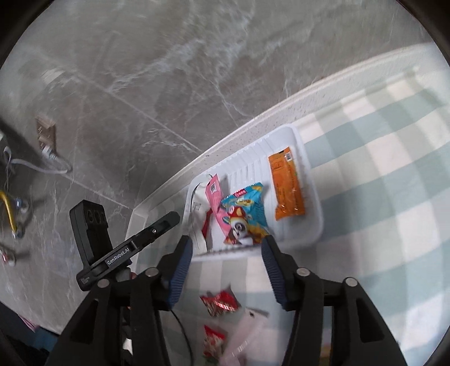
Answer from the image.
A grasp on the orange bar requires a jaw opening of about 3.8cm.
From the camera's viewpoint, the closer of the white packet at (198, 203) and the orange bar is the orange bar.
A string stretched from the white ribbed tray at (315, 203) to the orange bar at (287, 189) would measure 5.9cm.
From the viewpoint of this photo, the white ribbed tray is 17.5cm away.
